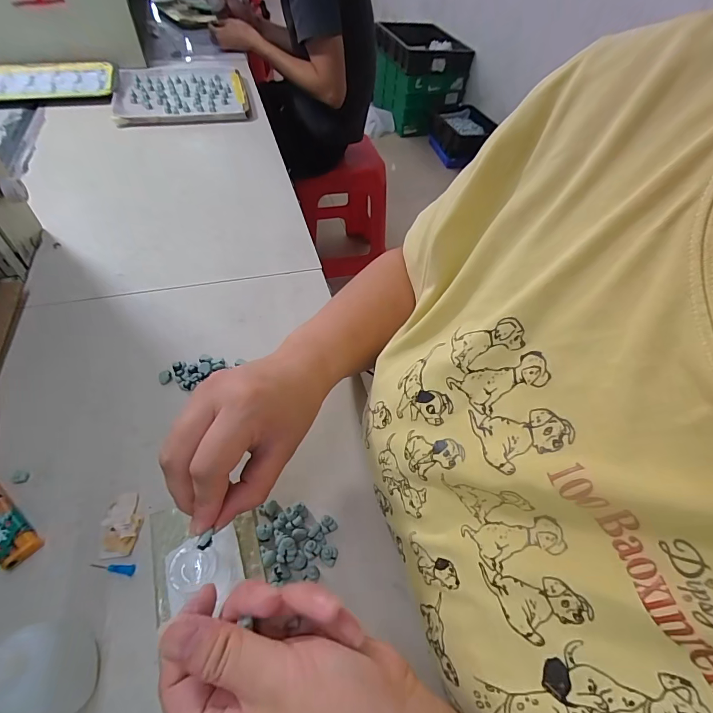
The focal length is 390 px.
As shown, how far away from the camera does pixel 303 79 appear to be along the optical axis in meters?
0.942

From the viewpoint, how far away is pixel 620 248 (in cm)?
16.3

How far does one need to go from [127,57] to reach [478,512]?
1.176 meters

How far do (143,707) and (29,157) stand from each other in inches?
29.26

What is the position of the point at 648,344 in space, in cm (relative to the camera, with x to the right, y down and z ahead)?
(11.2, -0.5, 14.9)

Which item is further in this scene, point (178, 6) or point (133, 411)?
point (178, 6)

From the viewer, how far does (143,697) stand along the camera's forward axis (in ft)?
0.745

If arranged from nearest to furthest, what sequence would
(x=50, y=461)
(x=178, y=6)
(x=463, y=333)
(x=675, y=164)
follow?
(x=675, y=164) → (x=463, y=333) → (x=50, y=461) → (x=178, y=6)

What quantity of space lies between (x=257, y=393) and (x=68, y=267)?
397mm

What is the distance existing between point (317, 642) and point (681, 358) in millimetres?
187

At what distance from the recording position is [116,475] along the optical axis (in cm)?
30.9

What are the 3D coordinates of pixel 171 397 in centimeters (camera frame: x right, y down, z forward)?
(-17.0, 3.8, 35.5)

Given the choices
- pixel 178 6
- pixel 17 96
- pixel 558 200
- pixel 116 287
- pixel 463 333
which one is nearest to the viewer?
pixel 558 200

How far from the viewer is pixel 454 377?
0.215 m

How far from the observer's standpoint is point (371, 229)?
1755 millimetres

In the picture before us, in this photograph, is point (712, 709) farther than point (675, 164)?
No

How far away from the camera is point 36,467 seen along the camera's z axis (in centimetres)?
30.5

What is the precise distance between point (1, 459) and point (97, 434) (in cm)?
6.5

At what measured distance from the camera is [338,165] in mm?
1260

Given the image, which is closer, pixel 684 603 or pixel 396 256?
pixel 684 603

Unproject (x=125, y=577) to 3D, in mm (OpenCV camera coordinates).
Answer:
(-157, 150, 262)

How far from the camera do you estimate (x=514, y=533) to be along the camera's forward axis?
18.5 cm

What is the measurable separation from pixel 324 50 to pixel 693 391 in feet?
3.501
